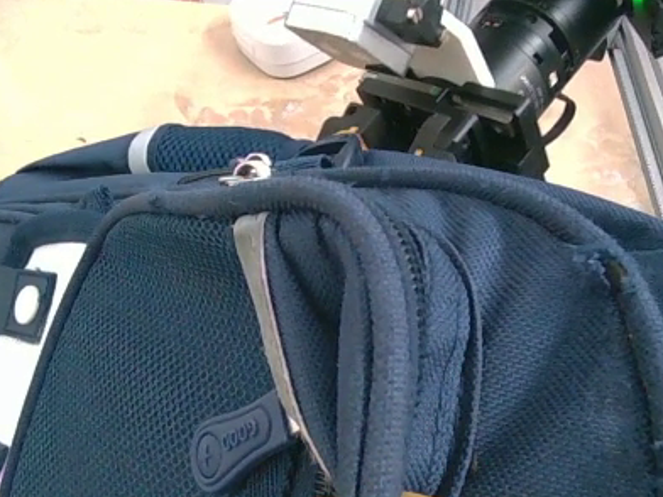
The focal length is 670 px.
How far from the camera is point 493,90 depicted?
243 mm

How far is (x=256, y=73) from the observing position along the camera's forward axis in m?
0.60

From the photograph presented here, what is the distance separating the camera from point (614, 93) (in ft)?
2.00

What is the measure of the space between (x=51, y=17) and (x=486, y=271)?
0.65 m

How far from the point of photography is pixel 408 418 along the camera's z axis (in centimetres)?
7.6

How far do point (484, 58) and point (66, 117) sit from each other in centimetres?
39.9

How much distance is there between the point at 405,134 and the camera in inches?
10.72

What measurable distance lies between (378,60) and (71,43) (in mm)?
474

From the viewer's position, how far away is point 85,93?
1.877 ft

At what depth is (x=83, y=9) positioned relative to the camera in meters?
0.66

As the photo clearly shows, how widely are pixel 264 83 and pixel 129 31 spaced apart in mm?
151

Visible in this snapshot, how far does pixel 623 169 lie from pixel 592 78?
0.421 ft

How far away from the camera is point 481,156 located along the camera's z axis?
25.6 cm

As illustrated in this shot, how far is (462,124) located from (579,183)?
320 millimetres

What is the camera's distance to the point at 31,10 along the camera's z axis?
65.7cm

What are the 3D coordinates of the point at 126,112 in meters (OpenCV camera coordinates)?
(-0.168, -0.111, 0.557)

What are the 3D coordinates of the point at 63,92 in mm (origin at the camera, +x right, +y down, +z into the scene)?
(-225, -131, 573)

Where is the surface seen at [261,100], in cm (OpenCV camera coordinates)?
(-5.9, -12.5, 57.5)
